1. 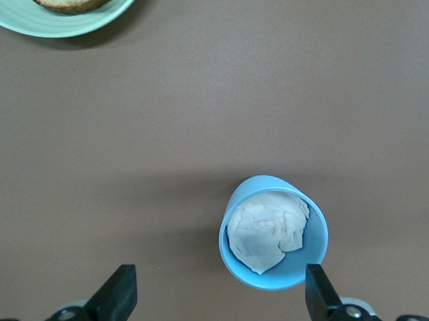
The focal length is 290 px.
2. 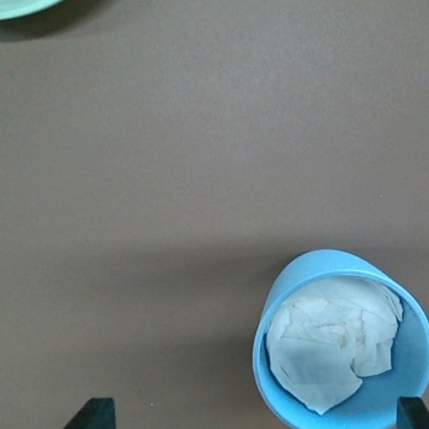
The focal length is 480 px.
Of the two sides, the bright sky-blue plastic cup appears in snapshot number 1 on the right.
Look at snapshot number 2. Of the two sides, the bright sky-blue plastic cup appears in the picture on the right.
